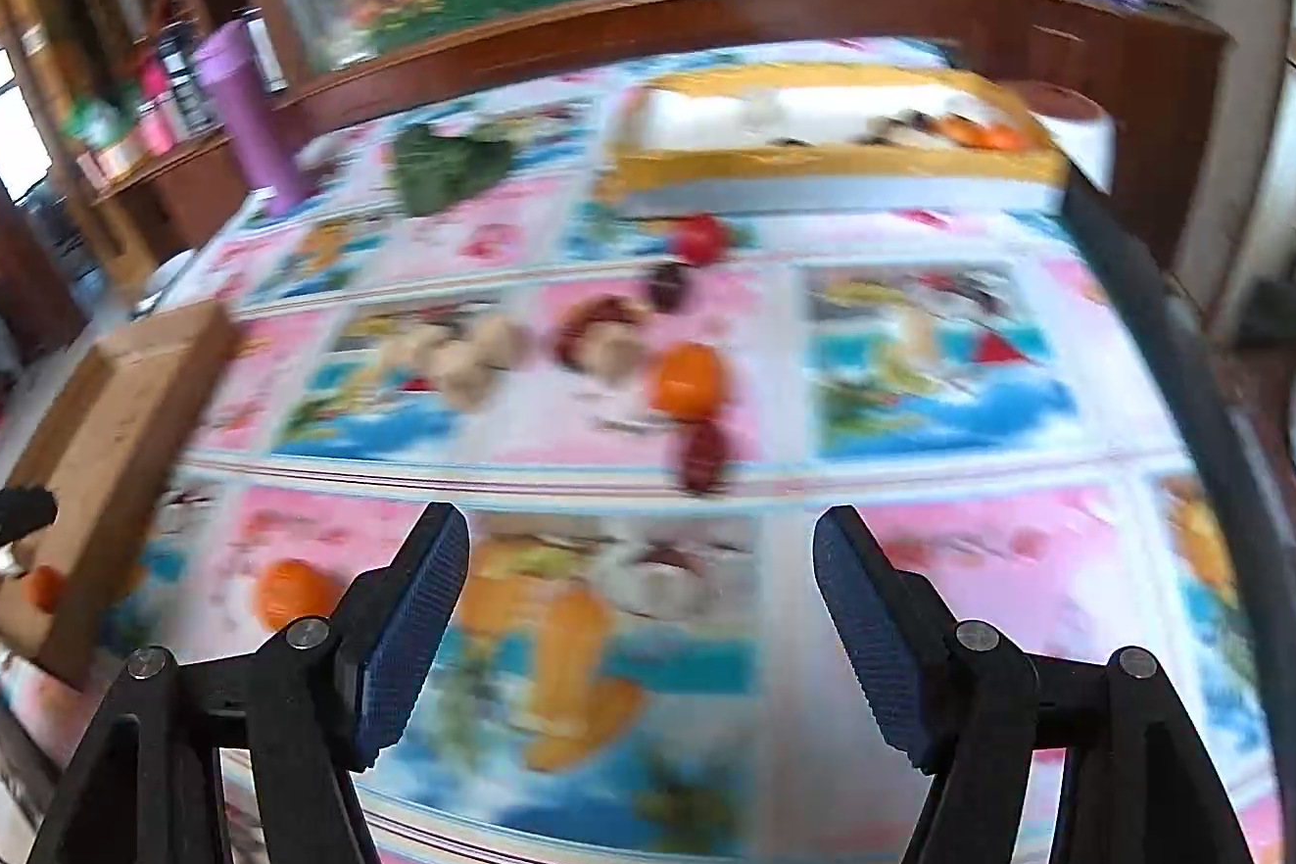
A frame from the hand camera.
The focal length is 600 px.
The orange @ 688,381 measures 3.0 centimetres across.
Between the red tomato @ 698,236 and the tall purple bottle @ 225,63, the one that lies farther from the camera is the tall purple bottle.
